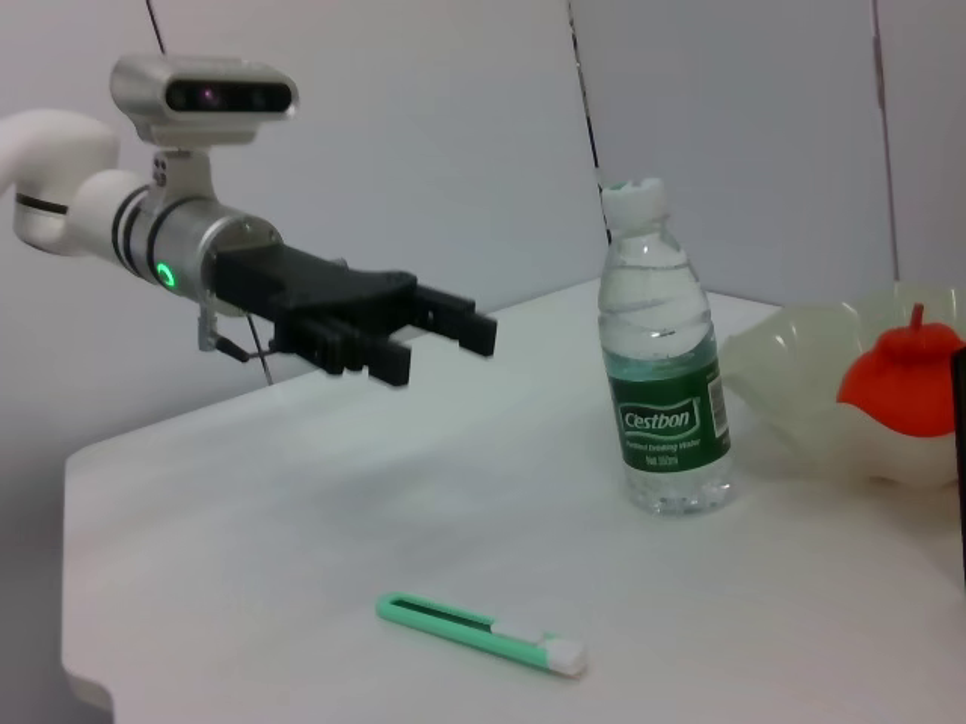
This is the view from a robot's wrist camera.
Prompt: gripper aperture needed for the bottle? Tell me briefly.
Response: Something like 2.3 inches.

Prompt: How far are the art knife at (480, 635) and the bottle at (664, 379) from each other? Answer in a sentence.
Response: The distance is about 6.2 inches.

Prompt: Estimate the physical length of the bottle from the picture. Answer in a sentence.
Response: I'd guess 7.0 inches.

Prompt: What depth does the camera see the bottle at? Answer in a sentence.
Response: I'd estimate 18.5 inches.

